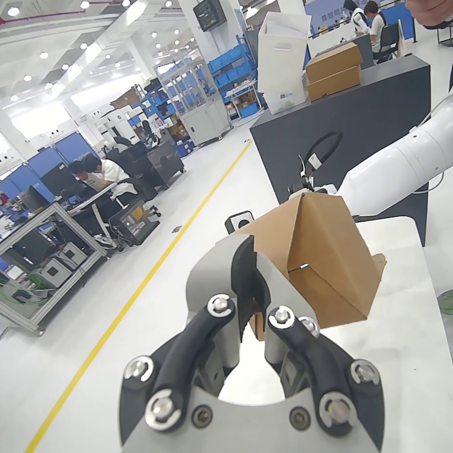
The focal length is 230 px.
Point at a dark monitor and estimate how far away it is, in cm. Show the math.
Position in the image: (62, 183)
Edge pixels: (50, 170), (75, 195)
Size in the image = sqrt((75 - 50)^2 + (195 - 170)^2) = 35 px
True size ≈ 37.1 cm
Depth = focal length * true size / size in the image = 230 * 37.1 / 35 = 243.8 cm
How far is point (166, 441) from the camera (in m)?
0.053
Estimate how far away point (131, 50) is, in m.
5.635
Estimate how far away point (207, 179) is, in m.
3.770
